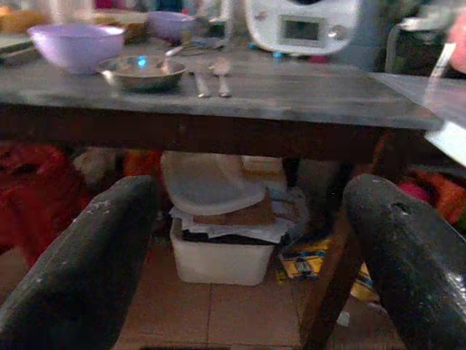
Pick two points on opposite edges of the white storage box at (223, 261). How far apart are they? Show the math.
Real size ≈ 30.0 cm
Endpoints: (173, 247), (265, 273)
Size in pixels = √((265 - 173)² + (273 - 247)²) = 96 px
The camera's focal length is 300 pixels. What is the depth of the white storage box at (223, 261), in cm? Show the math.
Distance = focal length × real size / size in pixels = 300 × 30.0 / 96 = 93.8 cm
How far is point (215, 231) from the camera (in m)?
0.835
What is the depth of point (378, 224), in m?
0.078
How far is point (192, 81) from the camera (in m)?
0.477
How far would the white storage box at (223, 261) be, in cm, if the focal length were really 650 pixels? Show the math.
Distance = focal length × real size / size in pixels = 650 × 30.0 / 96 = 203.1 cm
